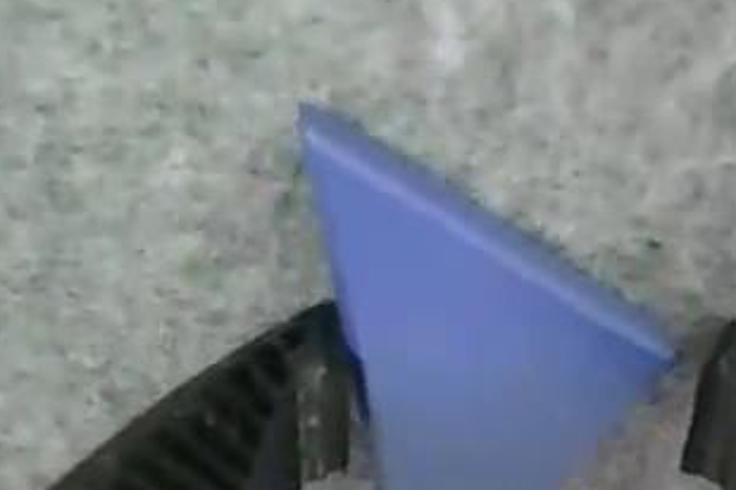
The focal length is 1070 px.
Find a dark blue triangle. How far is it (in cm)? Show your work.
Pixel: (468, 343)
Endpoints: (355, 370), (638, 306)
Span in pixels = √((638 - 355)² + (370 - 306)²) = 290 px
True span ≈ 3.1 cm
Depth = focal length × true span / span in pixels = 1070 × 3.1 / 290 = 11.4 cm
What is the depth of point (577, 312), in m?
0.110
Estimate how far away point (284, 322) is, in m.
0.114
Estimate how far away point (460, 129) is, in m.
0.109
